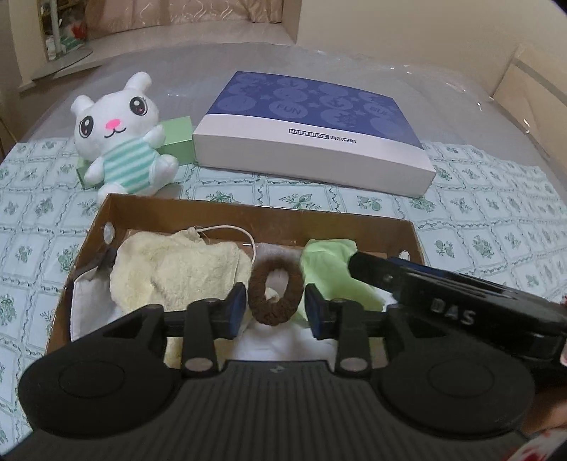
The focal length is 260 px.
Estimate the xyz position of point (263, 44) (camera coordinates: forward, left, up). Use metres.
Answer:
(0.839, 0.049, 0.683)

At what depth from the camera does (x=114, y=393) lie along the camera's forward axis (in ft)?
0.141

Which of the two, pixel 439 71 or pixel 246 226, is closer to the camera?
pixel 246 226

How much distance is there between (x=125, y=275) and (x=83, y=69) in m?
1.249

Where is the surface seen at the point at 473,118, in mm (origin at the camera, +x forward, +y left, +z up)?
(683, -694, 373)

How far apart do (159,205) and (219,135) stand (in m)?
0.135

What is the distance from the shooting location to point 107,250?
0.206 meters

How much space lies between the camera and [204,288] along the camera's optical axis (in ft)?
0.595

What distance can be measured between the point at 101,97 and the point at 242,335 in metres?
0.678

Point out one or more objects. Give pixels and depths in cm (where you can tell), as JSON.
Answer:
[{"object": "light green cloth", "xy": [333, 273], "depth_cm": 23.6}, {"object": "white plush bunny", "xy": [120, 138], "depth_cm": 27.2}, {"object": "brown scrunchie", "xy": [274, 296]}, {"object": "brown cardboard box", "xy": [247, 216], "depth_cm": 26.9}, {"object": "green patterned sheet", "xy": [496, 231], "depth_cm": 35.5}, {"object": "green block", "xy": [177, 140], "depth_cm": 34.9}]

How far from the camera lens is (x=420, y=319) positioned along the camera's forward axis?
0.080m

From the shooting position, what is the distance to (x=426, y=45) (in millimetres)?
884

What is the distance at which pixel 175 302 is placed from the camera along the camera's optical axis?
0.157 meters

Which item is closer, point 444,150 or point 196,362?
point 196,362

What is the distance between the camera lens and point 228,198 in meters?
0.348

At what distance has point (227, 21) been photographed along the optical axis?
4.264 ft

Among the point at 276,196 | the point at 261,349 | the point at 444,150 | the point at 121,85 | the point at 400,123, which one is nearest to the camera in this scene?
the point at 261,349

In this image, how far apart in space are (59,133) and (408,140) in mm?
702
